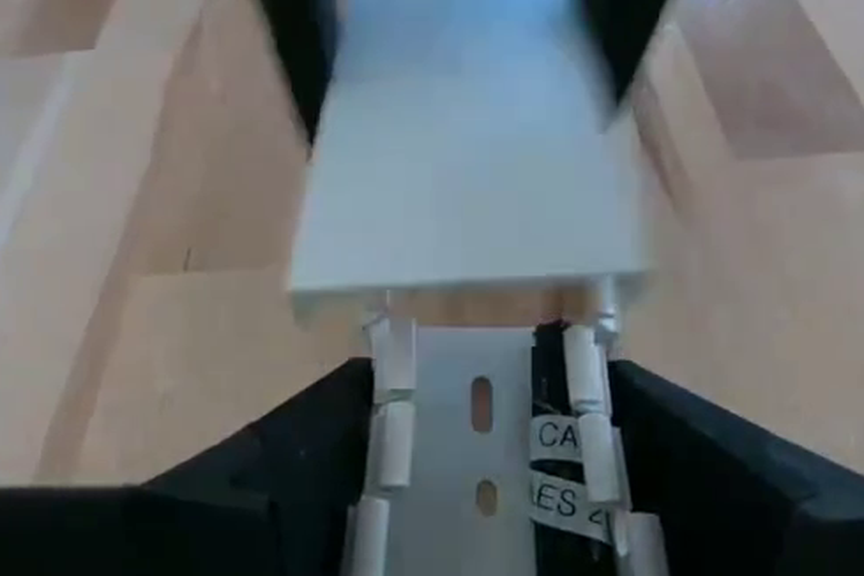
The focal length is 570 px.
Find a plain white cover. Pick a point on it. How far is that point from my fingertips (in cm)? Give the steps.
Where the fingertips would meet: pixel (490, 389), depth ~ 11.0 cm
Plain white cover: pixel (474, 188), depth ~ 8.0 cm
Forward = object depth - fingertip depth = 8.0 - 11.0 = -3.0 cm
Right of the fingertips ~ -0.5 cm
Down from the fingertips ~ -3.3 cm
Total distance = sqrt(forward**2 + right**2 + down**2) = sqrt((-3.0)**2 + (-0.5)**2 + (-3.3)**2) = 4.5 cm
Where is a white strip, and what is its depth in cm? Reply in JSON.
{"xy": [564, 511], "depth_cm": 10.1}
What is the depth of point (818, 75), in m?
0.17
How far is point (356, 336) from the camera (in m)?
0.14
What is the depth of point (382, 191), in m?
0.08
